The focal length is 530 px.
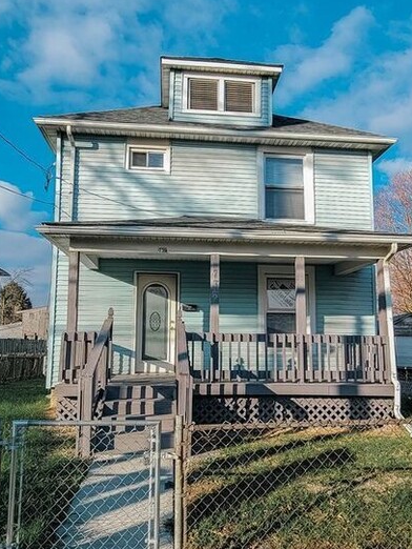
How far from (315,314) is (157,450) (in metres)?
8.77

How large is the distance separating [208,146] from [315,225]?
9.95 feet

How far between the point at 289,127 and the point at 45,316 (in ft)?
81.7

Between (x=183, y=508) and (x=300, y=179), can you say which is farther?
(x=300, y=179)

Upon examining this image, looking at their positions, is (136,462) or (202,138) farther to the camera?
(202,138)

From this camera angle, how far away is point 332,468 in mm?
6330

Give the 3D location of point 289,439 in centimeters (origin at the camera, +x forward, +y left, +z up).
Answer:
(787, -120, -232)

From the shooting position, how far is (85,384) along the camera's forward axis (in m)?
7.18

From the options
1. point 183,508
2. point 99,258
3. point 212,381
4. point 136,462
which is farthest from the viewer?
point 99,258

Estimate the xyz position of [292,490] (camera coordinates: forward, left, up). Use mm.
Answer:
(5428, -848, -2080)

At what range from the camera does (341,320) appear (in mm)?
12091

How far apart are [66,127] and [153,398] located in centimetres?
632

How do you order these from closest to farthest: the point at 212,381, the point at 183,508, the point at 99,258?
the point at 183,508 → the point at 212,381 → the point at 99,258

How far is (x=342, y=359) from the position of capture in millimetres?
9409

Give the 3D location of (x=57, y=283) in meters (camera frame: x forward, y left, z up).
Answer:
(11.38, 3.17, -0.16)

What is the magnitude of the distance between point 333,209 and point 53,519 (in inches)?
360

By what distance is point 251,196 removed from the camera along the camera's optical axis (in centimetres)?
1198

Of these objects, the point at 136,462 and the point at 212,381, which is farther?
the point at 212,381

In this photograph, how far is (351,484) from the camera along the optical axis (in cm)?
567

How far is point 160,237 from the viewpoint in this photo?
9573 mm

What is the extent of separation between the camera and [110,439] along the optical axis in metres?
7.61

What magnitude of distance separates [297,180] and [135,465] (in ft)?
25.4

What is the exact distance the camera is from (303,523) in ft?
14.9
